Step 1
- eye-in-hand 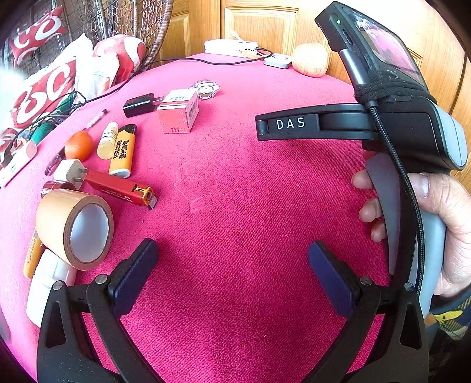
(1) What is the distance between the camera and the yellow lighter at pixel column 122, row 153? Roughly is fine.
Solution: Approximately 6 inches
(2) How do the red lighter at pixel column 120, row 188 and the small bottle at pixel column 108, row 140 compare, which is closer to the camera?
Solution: The red lighter
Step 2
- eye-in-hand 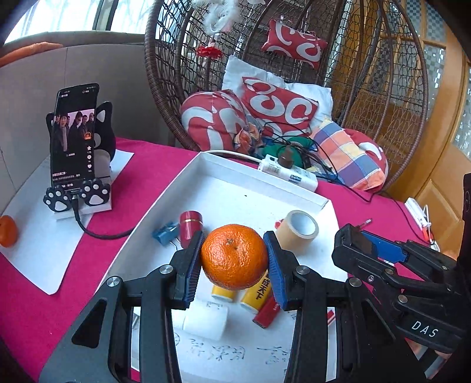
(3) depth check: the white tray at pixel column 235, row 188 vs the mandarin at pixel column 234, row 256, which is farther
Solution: The white tray
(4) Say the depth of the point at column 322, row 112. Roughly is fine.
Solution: Approximately 29 inches
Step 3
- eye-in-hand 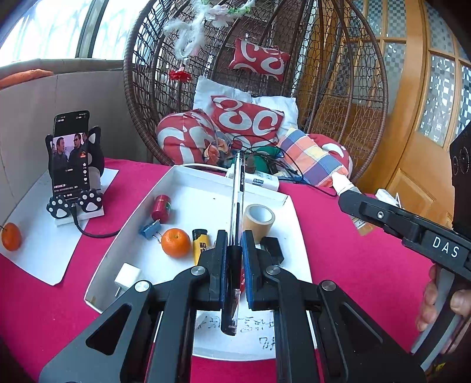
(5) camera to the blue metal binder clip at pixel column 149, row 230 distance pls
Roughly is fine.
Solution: Approximately 9 inches
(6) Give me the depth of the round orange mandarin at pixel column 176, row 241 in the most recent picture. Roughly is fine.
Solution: Approximately 9 inches
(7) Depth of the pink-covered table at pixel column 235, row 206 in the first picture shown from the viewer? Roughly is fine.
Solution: Approximately 5 inches
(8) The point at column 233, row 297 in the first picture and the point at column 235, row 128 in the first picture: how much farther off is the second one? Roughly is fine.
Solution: Approximately 4 inches
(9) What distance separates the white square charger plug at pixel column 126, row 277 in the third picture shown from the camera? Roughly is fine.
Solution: Approximately 6 inches
